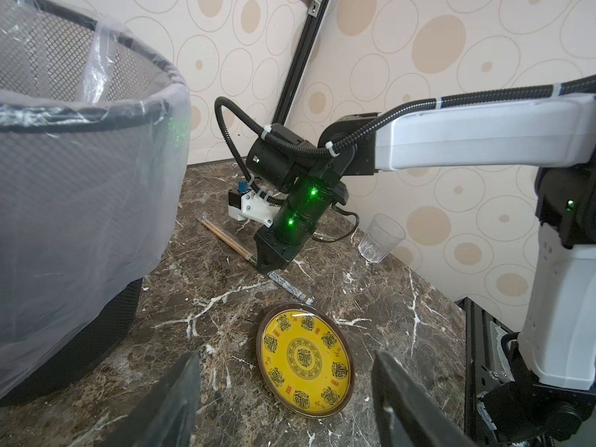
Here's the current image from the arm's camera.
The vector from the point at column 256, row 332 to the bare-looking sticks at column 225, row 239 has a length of 17.7cm.
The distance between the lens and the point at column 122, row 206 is 14.8cm.
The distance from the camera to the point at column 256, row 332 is 36.6cm.
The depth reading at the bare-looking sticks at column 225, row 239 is 47.0cm.
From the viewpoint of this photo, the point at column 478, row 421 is 40.9cm away.
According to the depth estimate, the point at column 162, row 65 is 21.4cm from the camera.
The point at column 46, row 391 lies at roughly 22.3cm from the camera.
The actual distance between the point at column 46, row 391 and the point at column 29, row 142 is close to 25.7cm.
